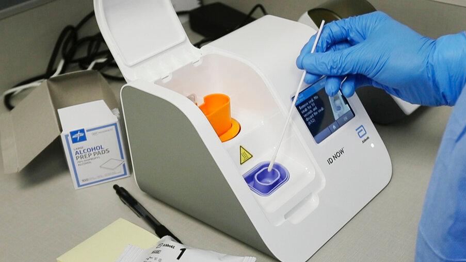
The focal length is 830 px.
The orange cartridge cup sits 80.0 cm from the camera.
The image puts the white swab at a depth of 80.5 cm.
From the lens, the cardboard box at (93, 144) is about 85.6 cm away.
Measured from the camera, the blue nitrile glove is 80.8 cm away.
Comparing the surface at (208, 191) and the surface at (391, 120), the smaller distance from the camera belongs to the surface at (208, 191).
